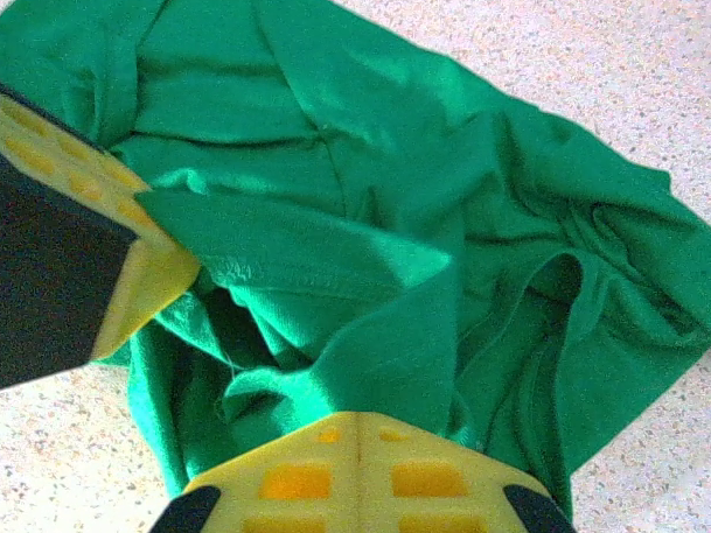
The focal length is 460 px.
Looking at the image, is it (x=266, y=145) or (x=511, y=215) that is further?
(x=266, y=145)

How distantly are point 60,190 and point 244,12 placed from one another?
304mm

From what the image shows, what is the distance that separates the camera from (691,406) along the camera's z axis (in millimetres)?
235

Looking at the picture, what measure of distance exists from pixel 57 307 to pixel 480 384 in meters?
0.198

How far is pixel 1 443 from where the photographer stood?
0.748 feet

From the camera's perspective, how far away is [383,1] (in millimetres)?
349

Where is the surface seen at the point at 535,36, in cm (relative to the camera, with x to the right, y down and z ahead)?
(13.3, -17.0, 33.5)

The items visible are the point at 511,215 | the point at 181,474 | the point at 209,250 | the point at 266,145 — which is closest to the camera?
the point at 209,250

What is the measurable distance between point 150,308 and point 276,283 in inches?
1.25

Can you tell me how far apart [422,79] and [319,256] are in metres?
0.227

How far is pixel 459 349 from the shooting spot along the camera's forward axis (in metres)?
0.241

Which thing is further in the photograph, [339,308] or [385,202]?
[385,202]

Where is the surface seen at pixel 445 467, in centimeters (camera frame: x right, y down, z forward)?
(1.4, 3.1, 7.1)

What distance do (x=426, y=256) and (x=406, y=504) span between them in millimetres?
71

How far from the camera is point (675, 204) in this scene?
21.9 centimetres

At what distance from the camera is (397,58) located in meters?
0.305

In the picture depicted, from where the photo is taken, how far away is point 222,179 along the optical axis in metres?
0.258

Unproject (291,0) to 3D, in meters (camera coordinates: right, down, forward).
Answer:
(-0.047, -0.194, 0.330)

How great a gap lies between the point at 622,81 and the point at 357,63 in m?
0.187

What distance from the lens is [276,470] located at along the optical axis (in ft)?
0.232

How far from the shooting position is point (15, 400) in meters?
0.236

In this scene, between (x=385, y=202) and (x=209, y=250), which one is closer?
(x=209, y=250)

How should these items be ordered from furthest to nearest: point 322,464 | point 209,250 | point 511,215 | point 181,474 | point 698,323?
point 511,215
point 698,323
point 181,474
point 209,250
point 322,464
